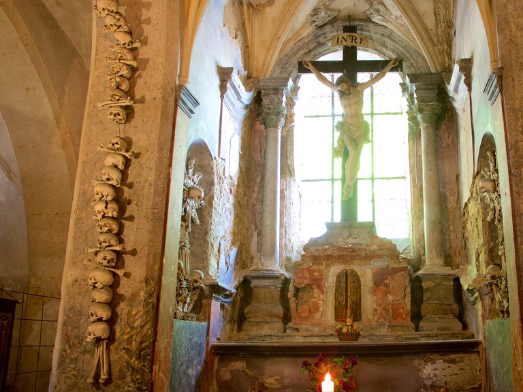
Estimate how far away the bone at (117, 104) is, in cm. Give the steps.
Opposite edges: (97, 105), (133, 101)
Physical span ≈ 38.7 cm
Span in the image = √((133 − 97)² + (105 − 101)²) = 36 px
Focal length ≈ 630 px
Depth = focal length × physical span ÷ span in the image = 630 × 38.7 ÷ 36 = 677.2 cm
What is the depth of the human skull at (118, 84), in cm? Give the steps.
Opposite edges: (108, 80), (129, 86)
Physical span ≈ 23.9 cm
Span in the image = √((129 − 108)² + (86 − 80)²) = 22 px
Depth = focal length × physical span ÷ span in the image = 630 × 23.9 ÷ 22 = 684.4 cm
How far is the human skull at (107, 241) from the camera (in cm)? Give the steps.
Opposite edges: (97, 240), (119, 240)
Physical span ≈ 22.1 cm
Span in the image = 119 − 97 = 22 px
Depth = focal length × physical span ÷ span in the image = 630 × 22.1 ÷ 22 = 632.9 cm
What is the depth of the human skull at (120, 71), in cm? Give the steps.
Opposite edges: (110, 68), (132, 71)
Physical span ≈ 24.0 cm
Span in the image = √((132 − 110)² + (71 − 68)²) = 22 px
Depth = focal length × physical span ÷ span in the image = 630 × 24.0 ÷ 22 = 687.3 cm
